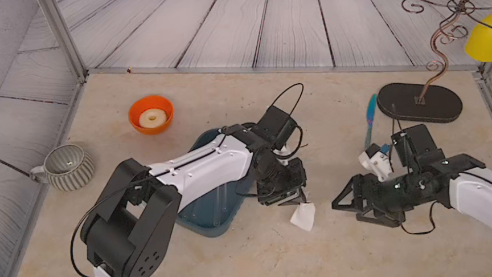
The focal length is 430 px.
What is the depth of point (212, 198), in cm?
96.0
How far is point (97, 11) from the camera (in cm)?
112.3
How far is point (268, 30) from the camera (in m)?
1.180
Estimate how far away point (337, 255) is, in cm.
89.0
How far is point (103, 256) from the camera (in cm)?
51.3
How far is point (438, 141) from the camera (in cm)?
107.6
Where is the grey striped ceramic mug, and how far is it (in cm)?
(58, 170), 100.8 cm
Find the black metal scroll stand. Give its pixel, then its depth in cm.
(430, 103), 112.9 cm
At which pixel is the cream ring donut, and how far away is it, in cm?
(149, 118), 107.6 cm
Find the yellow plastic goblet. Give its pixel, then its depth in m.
(487, 41), 0.988 m
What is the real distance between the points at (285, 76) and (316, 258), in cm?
52.6
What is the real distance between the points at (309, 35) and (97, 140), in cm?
62.3
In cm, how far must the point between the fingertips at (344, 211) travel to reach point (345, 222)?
10.6
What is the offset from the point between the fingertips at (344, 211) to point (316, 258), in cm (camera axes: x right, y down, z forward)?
-5.1, 10.6, 3.9
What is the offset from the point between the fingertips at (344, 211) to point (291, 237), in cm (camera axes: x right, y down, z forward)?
-10.1, 7.2, 6.6
